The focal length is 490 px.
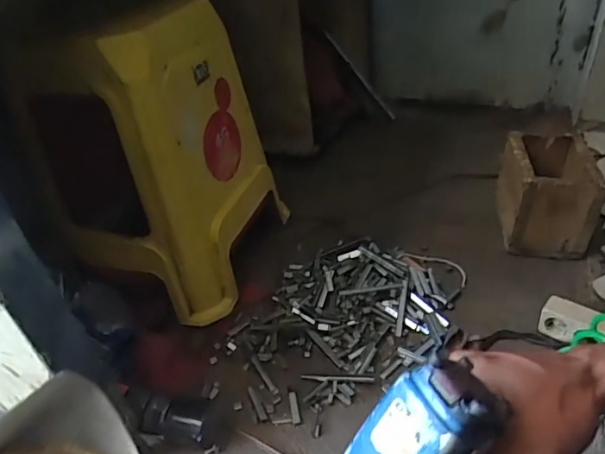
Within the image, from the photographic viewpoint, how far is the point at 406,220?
42.95 inches

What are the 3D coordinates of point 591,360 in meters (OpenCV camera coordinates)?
(0.183, 0.084, 0.307)

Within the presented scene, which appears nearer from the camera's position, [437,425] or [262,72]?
[437,425]

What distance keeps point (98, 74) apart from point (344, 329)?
528 mm

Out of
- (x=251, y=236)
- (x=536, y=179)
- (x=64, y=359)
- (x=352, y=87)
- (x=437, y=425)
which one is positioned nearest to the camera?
(x=437, y=425)

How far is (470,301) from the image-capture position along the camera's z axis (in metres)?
0.862

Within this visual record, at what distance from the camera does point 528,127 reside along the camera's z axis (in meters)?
1.480

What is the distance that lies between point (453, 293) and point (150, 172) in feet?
1.808

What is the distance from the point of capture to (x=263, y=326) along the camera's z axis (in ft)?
2.742

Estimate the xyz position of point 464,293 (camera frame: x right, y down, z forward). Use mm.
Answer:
(293, 121, 880)

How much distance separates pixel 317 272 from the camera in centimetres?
90.9

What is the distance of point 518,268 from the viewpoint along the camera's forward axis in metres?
0.968

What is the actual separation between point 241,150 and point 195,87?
16.5cm

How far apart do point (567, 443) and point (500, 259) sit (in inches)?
29.08

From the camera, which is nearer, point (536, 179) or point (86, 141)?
point (86, 141)

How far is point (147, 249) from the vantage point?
0.773 meters

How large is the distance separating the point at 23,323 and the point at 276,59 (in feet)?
2.192

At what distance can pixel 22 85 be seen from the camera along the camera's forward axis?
0.691 meters

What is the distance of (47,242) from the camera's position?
82.0cm

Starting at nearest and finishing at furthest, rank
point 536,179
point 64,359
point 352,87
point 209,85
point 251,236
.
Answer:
1. point 64,359
2. point 209,85
3. point 536,179
4. point 251,236
5. point 352,87

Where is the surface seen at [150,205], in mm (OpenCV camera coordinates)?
(-229, -32, 742)

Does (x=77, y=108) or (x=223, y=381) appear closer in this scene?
(x=77, y=108)

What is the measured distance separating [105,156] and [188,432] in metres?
0.407
